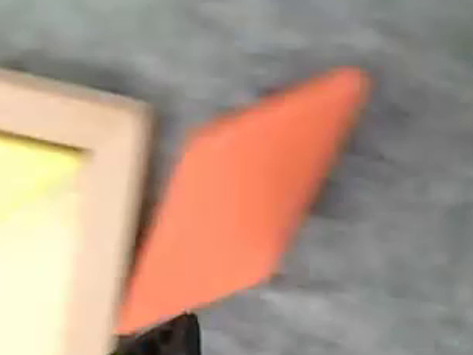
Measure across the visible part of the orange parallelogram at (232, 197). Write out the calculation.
Actual size ≈ 2.7 cm
Edge pixels: (175, 165), (293, 231)
Size in the image = √((293 − 175)² + (231 − 165)²) = 135 px
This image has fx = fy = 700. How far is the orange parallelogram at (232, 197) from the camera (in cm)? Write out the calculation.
Depth = focal length × actual size ÷ size in the image = 700 × 2.7 ÷ 135 = 14.0 cm
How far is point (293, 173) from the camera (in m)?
0.137
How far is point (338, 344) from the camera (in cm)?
16.4
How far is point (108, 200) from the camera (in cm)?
14.1
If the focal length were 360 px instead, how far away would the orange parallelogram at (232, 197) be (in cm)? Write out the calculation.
Depth = focal length × actual size ÷ size in the image = 360 × 2.7 ÷ 135 = 7.2 cm
